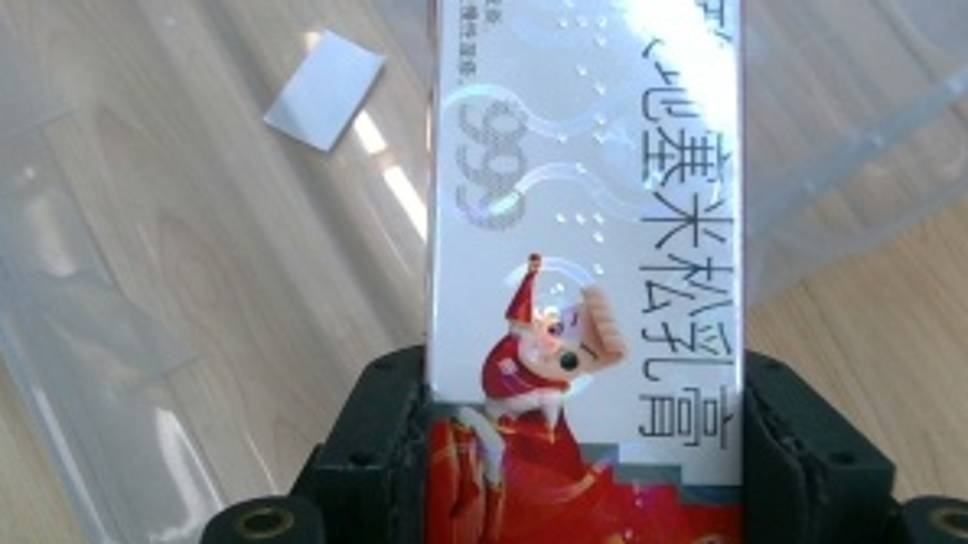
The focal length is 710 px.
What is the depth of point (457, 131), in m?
0.093
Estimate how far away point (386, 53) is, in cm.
31.0
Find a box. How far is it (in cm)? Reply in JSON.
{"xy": [585, 213], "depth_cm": 9.1}
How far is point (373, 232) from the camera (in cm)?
29.0
